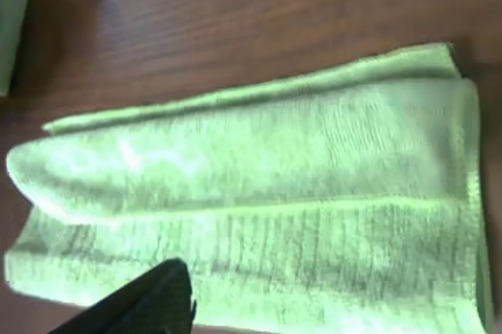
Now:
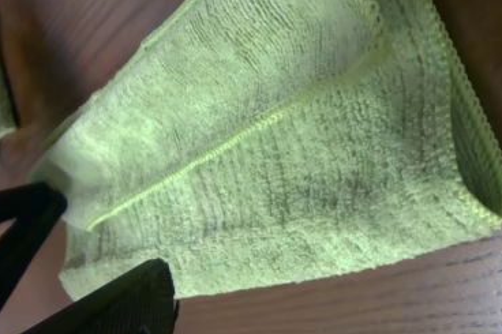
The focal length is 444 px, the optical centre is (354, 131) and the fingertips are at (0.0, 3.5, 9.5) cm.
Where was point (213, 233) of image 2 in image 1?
[224, 271]
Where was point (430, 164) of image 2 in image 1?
[456, 284]
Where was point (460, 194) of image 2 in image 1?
[471, 311]
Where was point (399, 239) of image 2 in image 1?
[409, 327]
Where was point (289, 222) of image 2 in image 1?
[314, 287]
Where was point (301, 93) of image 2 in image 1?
[376, 197]
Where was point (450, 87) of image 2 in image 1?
[477, 237]
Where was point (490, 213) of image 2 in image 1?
[482, 329]
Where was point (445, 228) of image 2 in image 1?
[448, 330]
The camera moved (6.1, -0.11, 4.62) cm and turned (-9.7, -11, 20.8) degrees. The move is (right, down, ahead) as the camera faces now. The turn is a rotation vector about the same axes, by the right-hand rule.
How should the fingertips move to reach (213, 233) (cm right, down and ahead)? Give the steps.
Match in image 1: (224, 271)
Lens distortion: small
With the camera's turn undone = (224, 271) rotated by (9.7, 11, -20.8) degrees = (355, 210)
Shift in x = 355 - 213 = 142 px
Pixels from centre = 355 - 354 = 1 px
Depth = (focal length * move right - pixels from centre * move ahead) / shift = (444 * 6.1 - 1 * 4.62) / 142 = (2708.4 - 4.62) / 142 = 2703.78 / 142 = 19.0 cm
Right of the camera = (x - centre x) * depth / focal length = (213 - 354) * 19.0 / 444 = -6.0 cm
Down from the camera = (y - centre y) * depth / focal length = (233 - 131) * 19.0 / 444 = 4.4 cm
From the fingertips = (right, down, depth) - fingertips = (-6.0, 4.4, 19.0) - (0.0, 3.5, 9.5) = (-6.0, 0.9, 9.5) cm
Between the fingers? no
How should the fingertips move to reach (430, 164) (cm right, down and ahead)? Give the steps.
Match in image 1: (456, 284)
Lens distortion: small
With the camera's turn undone = (456, 284) rotated by (9.7, 11, -20.8) degrees = (581, 151)
Shift in x = 581 - 430 = 151 px
Pixels from centre = 581 - 354 = 227 px
Depth = (focal length * move right - pixels from centre * move ahead) / shift = (444 * 6.1 - 227 * 4.62) / 151 = (2708.4 - 1048.74) / 151 = 1659.66 / 151 = 11.0 cm
Right of the camera = (x - centre x) * depth / focal length = (430 - 354) * 11.0 / 444 = 1.9 cm
Down from the camera = (y - centre y) * depth / focal length = (164 - 131) * 11.0 / 444 = 0.8 cm
From the fingertips = (right, down, depth) - fingertips = (1.9, 0.8, 11.0) - (0.0, 3.5, 9.5) = (1.9, -2.7, 1.5) cm
Between the fingers? no
